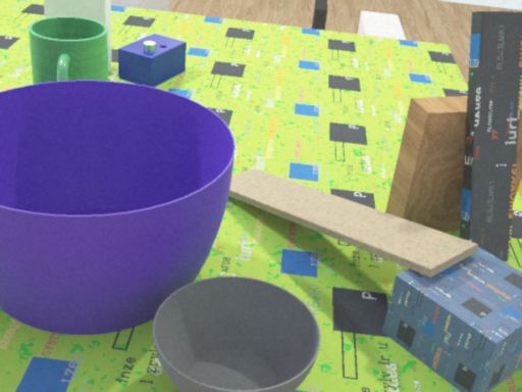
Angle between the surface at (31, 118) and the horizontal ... 86 deg
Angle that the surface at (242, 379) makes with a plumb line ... 90 deg
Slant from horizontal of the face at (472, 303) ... 0 deg
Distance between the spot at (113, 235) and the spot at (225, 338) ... 11.4 cm
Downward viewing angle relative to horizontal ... 31 deg
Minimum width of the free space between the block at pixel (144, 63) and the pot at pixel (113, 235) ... 26.2 cm
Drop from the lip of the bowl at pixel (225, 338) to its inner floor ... 4.5 cm
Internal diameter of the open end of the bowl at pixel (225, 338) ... 10.1 cm
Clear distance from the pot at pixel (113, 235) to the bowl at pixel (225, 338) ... 1.4 cm
